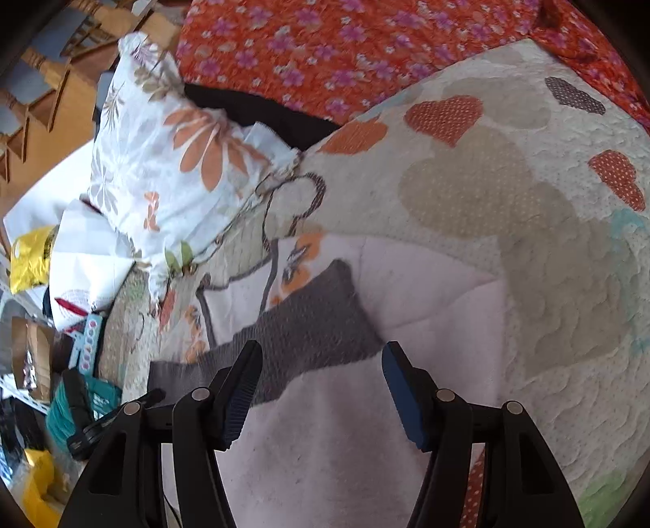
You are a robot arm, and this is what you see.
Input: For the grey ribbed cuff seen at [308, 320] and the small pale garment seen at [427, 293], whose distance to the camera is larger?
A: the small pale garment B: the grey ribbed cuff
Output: B: the grey ribbed cuff
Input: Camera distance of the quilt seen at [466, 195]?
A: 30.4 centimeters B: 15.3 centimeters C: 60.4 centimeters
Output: B: 15.3 centimeters
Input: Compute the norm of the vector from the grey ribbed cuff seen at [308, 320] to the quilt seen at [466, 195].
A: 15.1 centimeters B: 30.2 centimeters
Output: A: 15.1 centimeters
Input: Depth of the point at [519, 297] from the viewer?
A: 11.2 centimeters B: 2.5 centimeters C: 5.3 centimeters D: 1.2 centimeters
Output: A: 11.2 centimeters
